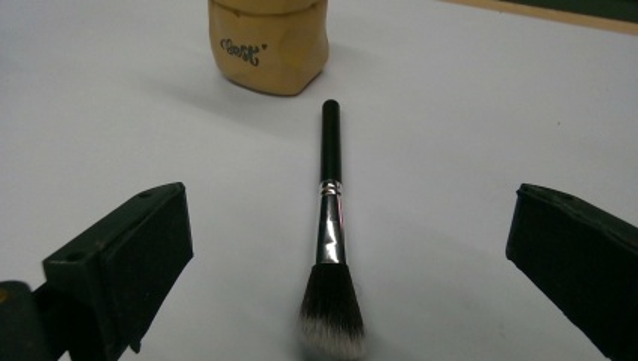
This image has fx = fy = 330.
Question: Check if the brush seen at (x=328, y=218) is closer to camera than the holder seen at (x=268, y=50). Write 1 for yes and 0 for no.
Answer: 1

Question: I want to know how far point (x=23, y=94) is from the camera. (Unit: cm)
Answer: 23.8 cm

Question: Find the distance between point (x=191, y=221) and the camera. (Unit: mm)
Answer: 163 mm

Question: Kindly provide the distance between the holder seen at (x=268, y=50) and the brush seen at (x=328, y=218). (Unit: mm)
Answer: 118 mm

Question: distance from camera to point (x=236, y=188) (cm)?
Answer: 17.7 cm

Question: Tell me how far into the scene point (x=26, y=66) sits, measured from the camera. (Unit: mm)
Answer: 262 mm

